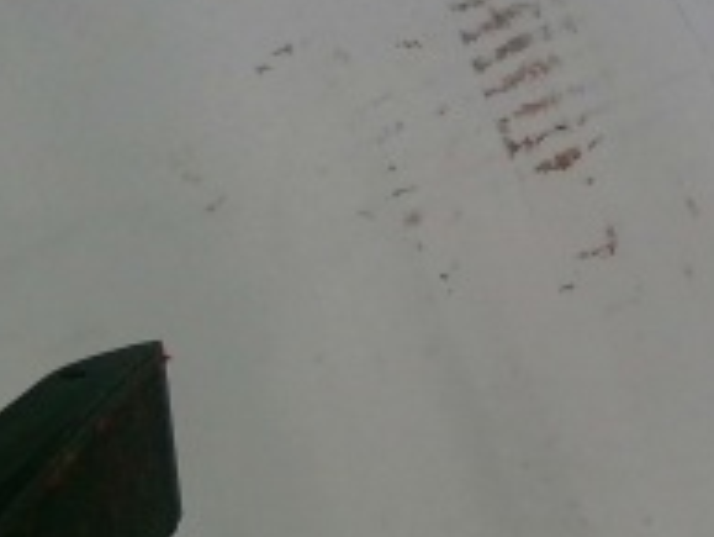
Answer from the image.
Is the spot at (704, 531) more distant from the camera than 20 in?
=> No
hey which is further back, the spot at (523, 468) or the spot at (234, 46)
=> spot at (234, 46)
Need depth of the spot at (571, 398) from the camera. In inches, please. No need to be exact. Number only.
=> 10
